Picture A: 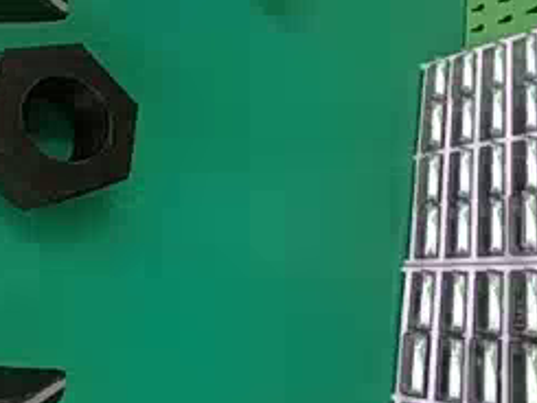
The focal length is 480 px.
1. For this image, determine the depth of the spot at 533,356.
47.9cm
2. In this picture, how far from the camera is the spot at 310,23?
54.4cm
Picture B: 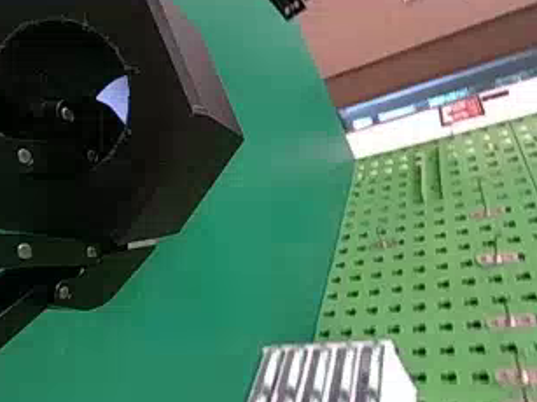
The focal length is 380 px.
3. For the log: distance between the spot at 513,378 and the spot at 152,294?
55.3cm
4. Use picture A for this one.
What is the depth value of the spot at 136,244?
35.5cm
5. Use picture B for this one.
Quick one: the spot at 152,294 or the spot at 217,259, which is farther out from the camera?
The spot at 217,259
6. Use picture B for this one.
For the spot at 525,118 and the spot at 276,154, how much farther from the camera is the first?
21.4cm
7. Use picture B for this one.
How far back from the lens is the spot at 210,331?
55.7cm
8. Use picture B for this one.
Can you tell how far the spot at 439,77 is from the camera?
243.8cm
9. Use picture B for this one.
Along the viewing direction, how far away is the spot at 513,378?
54.7cm
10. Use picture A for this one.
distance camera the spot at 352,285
54.9cm
